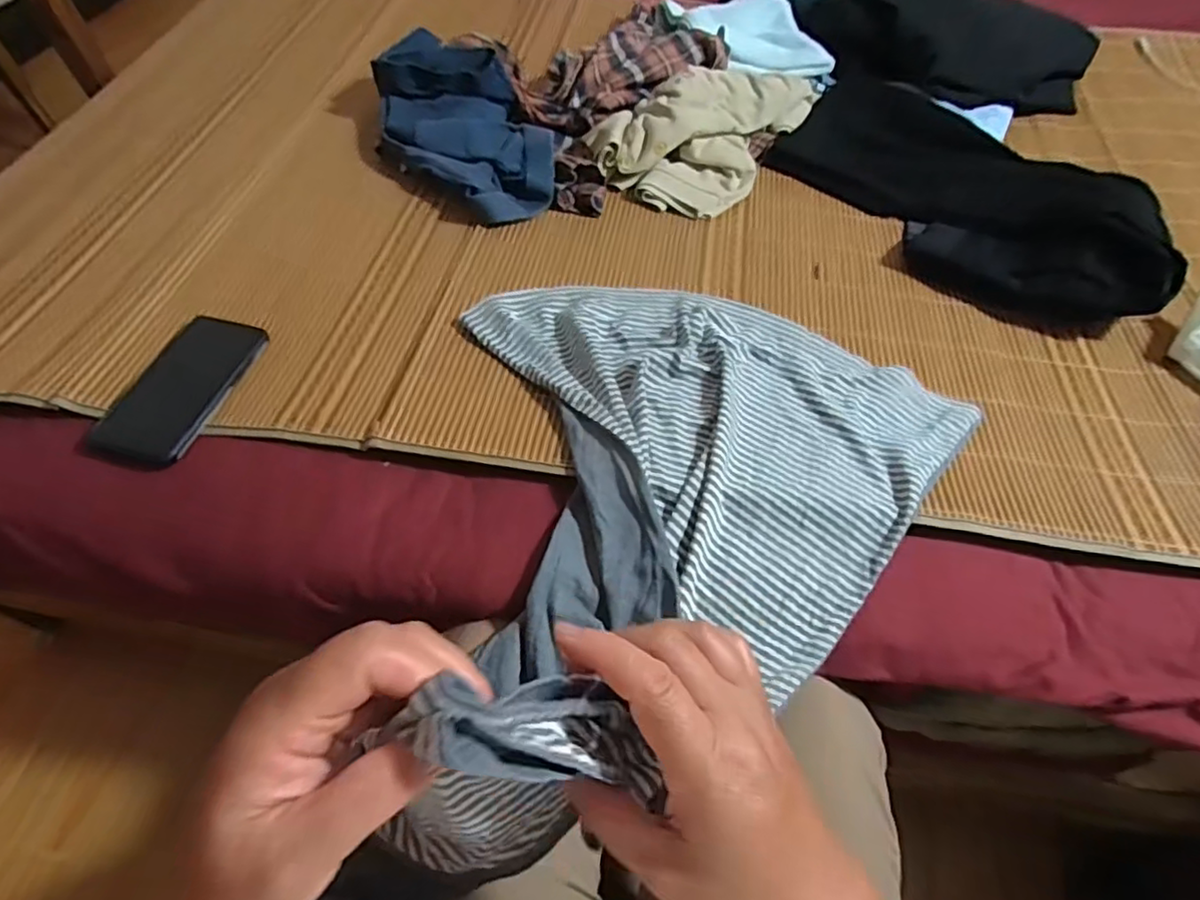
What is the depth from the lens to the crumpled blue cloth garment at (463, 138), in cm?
74.8
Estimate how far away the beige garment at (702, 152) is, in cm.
78.4
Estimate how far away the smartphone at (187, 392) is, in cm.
55.8
